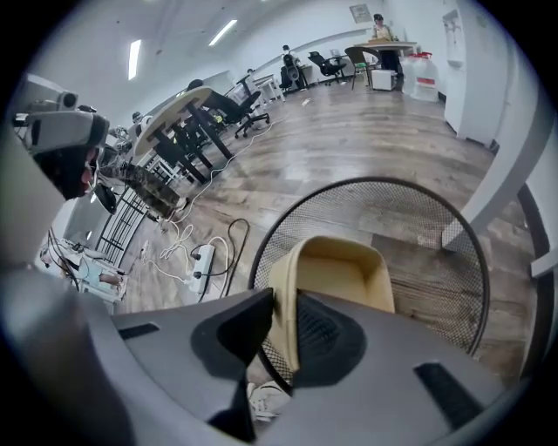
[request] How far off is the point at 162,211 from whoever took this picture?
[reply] It's 1181 millimeters away.
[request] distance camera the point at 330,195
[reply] Estimated at 486 millimeters.
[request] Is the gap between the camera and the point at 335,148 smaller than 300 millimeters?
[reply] No.
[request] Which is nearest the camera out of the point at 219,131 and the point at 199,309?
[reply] The point at 199,309 is in front.
